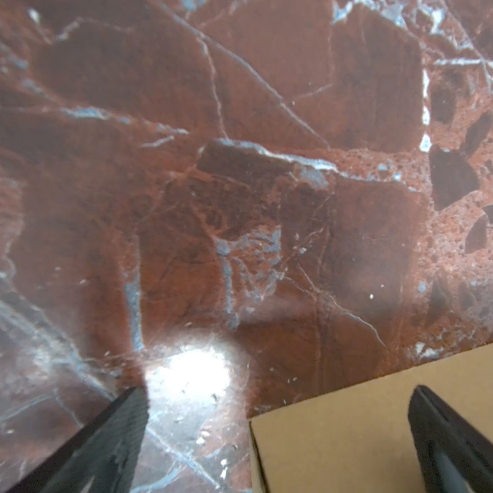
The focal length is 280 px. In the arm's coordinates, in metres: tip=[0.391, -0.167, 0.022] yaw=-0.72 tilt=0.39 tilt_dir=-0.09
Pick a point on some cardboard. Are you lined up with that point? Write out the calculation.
Cardboard: at (334, 442)
Going straight down, the gripper lands at: (260, 371)
Error right in the image ≈ 0.022 m
Error up in the image ≈ -0.017 m
Image right, in the arm's axes = (cos(yaw), sin(yaw)) = (cos(-0.72), sin(-0.72)) = (0.752, -0.659)
Image up, in the arm's axes = (-sin(yaw), cos(yaw)) = (0.659, 0.752)
Move = error right * image right + error up * image up = 0.022 * (0.752, -0.659) + (-0.017) * (0.659, 0.752) = (0.005, -0.027) m
Goal = tip + move = (0.391, -0.167) + (0.005, -0.027) = (0.396, -0.194) m
Distance to move = sqrt(0.005^2 + (-0.027)^2) = 0.027 m
Lined up (within 0.02 m)? 0.027 >= 0.02, so no
